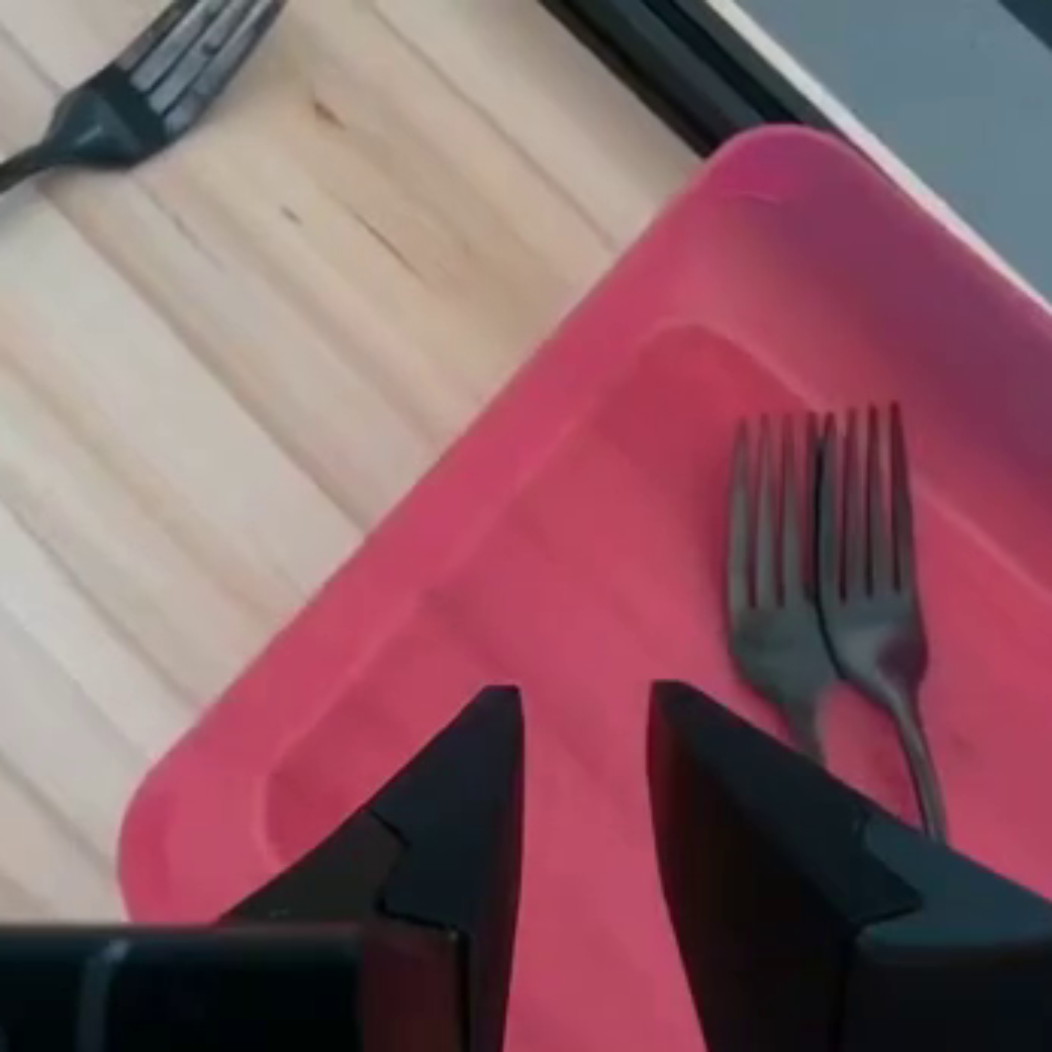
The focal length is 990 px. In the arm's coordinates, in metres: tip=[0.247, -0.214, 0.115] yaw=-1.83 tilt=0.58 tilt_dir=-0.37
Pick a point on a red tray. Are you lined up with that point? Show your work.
Red tray: at (450, 665)
Spot straight below the gripper: (513, 748)
Gap right in the image ~ -0.014 m
Gap up in the image ~ 0.019 m
Image right, in the arm's axes = (cos(yaw), sin(yaw)) = (cos(-1.83), sin(-1.83)) = (-0.256, -0.967)
Image up, in the arm's axes = (-sin(yaw), cos(yaw)) = (0.967, -0.256)
Move = gap right * image right + gap up * image up = -0.014 * (-0.256, -0.967) + 0.019 * (0.967, -0.256) = (0.022, 0.009) m
New position = tip + move = (0.247, -0.214) + (0.022, 0.009) = (0.269, -0.205) m
Length of the move = sqrt(0.022**2 + 0.009**2) = 0.024 m
Lined up (within 0.02 m)? 0.024 >= 0.02, so no
